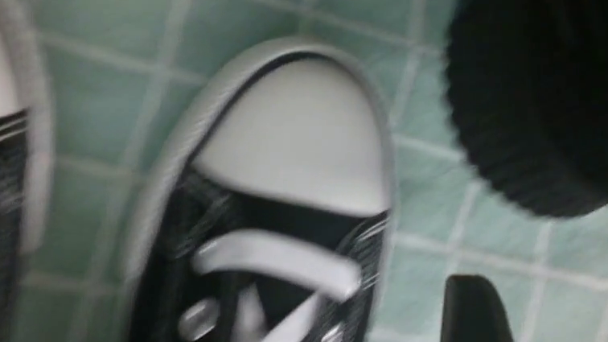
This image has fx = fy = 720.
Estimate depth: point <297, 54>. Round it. Point <297, 54> sits about 25 cm away.
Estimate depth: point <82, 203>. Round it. Point <82, 203> sits about 27 cm away.
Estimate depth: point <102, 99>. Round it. Point <102, 99> sits about 27 cm away.
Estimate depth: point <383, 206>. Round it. Point <383, 206> sits about 25 cm away.
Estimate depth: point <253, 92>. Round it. Point <253, 92> sits about 24 cm away.
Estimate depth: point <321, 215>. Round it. Point <321, 215> sits about 24 cm away.
